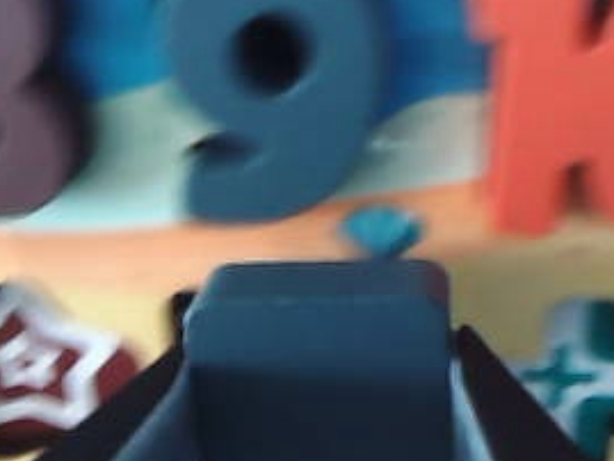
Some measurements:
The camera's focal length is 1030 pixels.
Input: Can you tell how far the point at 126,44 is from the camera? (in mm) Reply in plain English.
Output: The depth of the point at 126,44 is 140mm.
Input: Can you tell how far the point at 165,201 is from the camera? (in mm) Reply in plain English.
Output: The depth of the point at 165,201 is 152mm.
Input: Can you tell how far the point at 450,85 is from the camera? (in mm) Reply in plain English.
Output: The depth of the point at 450,85 is 138mm.
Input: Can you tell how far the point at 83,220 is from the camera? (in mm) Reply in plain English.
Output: The depth of the point at 83,220 is 155mm.
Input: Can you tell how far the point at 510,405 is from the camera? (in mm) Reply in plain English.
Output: The depth of the point at 510,405 is 98mm.
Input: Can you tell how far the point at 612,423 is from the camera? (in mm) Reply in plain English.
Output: The depth of the point at 612,423 is 164mm.
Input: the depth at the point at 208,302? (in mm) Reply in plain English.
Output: The camera sees the point at 208,302 at a depth of 116mm.
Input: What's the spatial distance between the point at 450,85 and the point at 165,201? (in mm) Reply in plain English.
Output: The 3D distance between the point at 450,85 and the point at 165,201 comes to 45mm.
